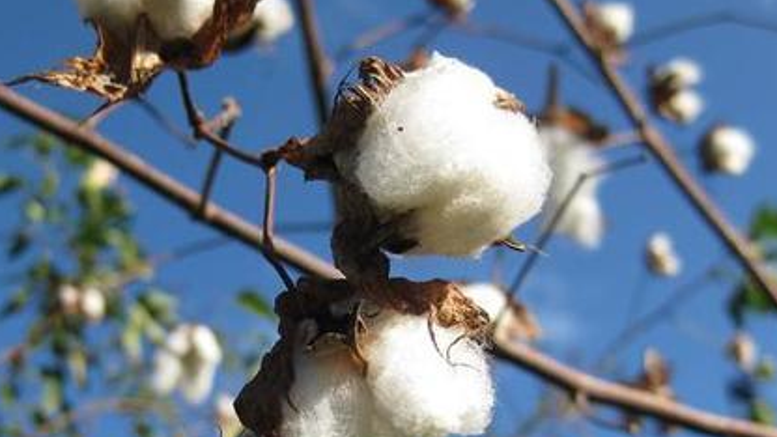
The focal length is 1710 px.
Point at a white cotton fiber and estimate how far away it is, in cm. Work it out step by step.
Location: (449, 159)
Edges: (381, 103), (525, 221)
Size in the image = sqrt((525 - 381)**2 + (221 - 103)**2) = 186 px
Physical size ~ 4.1 cm
Depth = focal length * physical size / size in the image = 1710 * 4.1 / 186 = 37.7 cm
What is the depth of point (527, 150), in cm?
38.3
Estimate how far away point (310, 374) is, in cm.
39.5
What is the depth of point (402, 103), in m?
0.382
